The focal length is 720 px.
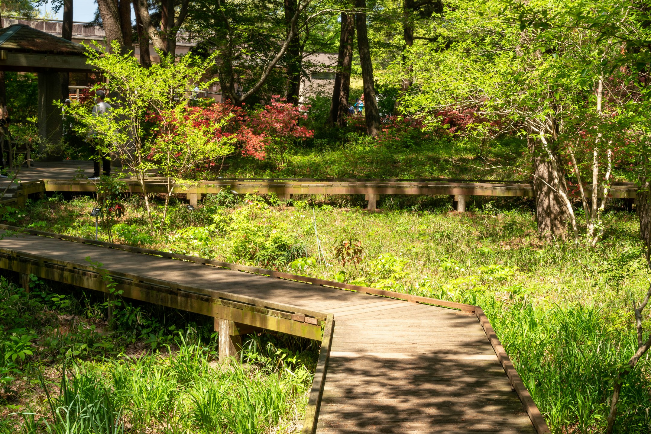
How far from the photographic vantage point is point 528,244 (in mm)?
11633

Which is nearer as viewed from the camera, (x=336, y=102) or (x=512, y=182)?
(x=512, y=182)

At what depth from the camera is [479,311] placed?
22.8 ft

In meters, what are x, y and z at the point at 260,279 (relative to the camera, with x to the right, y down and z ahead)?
(-0.74, 0.72, 8.36)

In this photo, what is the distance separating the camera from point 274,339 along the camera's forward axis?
305 inches

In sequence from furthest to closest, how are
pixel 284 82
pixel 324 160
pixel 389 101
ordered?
pixel 389 101 → pixel 284 82 → pixel 324 160

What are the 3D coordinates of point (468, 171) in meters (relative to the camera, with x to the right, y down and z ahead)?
(3.70, -1.19, 18.66)

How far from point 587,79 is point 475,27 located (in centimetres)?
540

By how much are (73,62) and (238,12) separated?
16.7 feet

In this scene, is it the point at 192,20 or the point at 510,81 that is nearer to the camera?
the point at 510,81

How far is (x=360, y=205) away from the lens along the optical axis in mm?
16455

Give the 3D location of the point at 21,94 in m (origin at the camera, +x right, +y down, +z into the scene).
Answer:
(-10.30, -4.17, 24.91)

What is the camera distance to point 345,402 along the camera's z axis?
4.88m

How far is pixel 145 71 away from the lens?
41.5 feet

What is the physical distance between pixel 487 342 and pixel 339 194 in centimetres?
1029

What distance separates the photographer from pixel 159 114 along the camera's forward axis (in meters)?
13.0

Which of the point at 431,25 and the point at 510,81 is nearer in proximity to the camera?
the point at 510,81

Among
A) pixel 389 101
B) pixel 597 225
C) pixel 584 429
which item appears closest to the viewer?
pixel 584 429

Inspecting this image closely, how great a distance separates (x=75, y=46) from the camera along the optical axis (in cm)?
1927

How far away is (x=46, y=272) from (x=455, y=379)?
562 cm

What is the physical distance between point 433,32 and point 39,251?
13.4 meters

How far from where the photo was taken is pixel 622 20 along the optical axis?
5.93 m

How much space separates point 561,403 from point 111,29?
13.2 metres
